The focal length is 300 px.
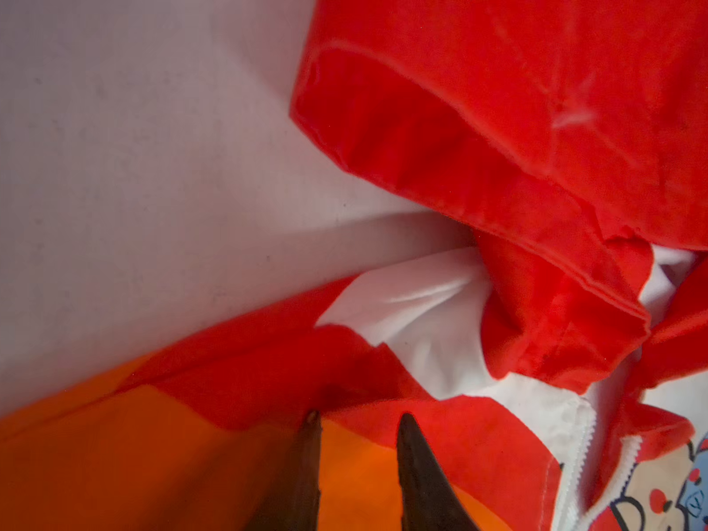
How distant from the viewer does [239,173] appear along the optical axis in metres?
0.079

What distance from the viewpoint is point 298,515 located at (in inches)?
2.47

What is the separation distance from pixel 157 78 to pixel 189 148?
0.051 feet

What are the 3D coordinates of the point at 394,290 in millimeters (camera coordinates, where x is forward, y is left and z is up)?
(91, -13, -7)

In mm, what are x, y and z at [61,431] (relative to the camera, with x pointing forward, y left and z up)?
(69, 67, -36)

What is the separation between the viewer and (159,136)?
0.235ft

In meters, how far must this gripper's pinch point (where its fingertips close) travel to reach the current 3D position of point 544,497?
0.110

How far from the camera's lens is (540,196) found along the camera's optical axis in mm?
81

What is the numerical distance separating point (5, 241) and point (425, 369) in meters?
0.108

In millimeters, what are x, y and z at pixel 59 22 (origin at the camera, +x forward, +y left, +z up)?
(62, 63, 48)

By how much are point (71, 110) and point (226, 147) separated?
3.2 centimetres

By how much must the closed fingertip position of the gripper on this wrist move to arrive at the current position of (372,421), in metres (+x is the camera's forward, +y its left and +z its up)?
(-0.003, -0.005, 0.004)

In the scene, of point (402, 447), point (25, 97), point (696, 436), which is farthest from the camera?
point (696, 436)

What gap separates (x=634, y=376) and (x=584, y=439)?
1.70 inches

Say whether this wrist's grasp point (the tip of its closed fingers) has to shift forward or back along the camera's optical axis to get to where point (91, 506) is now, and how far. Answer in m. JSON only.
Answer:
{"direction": "back", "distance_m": 0.026}

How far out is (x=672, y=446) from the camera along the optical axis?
0.469 feet

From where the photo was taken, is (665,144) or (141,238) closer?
(141,238)

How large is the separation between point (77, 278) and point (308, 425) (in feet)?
0.223

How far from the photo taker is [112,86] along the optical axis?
2.63 inches

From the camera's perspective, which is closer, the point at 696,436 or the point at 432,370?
the point at 432,370

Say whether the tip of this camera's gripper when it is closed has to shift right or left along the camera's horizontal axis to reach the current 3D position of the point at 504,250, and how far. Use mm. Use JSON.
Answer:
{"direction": "right", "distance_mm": 43}

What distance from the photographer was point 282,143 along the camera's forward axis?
81mm

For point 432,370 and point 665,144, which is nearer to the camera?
point 432,370

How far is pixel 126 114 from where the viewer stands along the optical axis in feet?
0.225

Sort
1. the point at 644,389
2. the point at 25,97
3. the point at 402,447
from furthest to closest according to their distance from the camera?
the point at 644,389 → the point at 402,447 → the point at 25,97

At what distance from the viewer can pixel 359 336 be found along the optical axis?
0.088 metres

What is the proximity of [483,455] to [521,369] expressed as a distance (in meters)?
0.036
